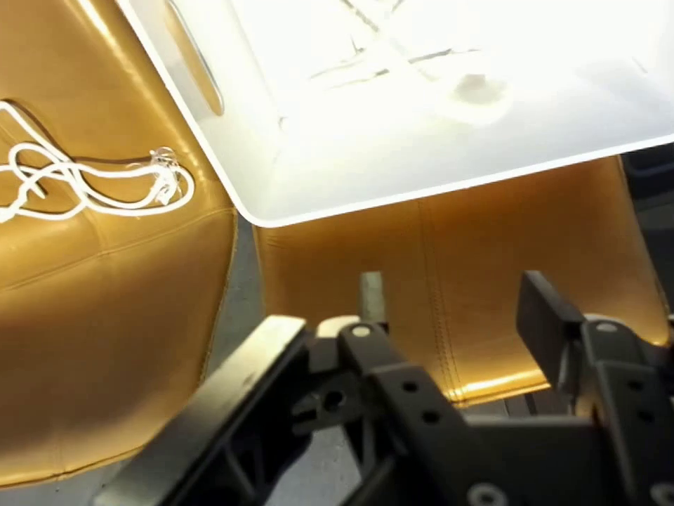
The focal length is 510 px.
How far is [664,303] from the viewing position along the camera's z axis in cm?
40.2

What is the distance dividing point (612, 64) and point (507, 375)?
0.294m

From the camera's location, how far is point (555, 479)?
80mm

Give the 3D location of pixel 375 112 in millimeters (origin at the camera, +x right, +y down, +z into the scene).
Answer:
(40, -147, 537)

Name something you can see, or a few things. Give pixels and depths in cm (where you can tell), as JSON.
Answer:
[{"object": "bin", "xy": [473, 181], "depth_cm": 42.5}, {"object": "thin white cord", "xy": [61, 169]}]

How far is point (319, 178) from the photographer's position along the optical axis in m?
0.495

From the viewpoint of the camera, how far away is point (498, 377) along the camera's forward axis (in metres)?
0.424

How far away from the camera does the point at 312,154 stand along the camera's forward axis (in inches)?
20.69

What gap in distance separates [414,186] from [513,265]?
0.412ft

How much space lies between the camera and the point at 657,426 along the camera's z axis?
0.080 meters

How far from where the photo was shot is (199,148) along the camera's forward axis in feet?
1.949

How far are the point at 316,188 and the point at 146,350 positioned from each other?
10.13 inches

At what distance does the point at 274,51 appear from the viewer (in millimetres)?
519

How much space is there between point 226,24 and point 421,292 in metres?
0.321

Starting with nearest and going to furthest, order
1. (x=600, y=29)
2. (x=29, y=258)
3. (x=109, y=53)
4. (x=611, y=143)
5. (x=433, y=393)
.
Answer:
(x=433, y=393)
(x=611, y=143)
(x=600, y=29)
(x=109, y=53)
(x=29, y=258)

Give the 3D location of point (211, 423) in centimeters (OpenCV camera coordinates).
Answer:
(-2.2, 3.0, 9.3)

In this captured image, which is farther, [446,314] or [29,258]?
[29,258]

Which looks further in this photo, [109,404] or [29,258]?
[29,258]
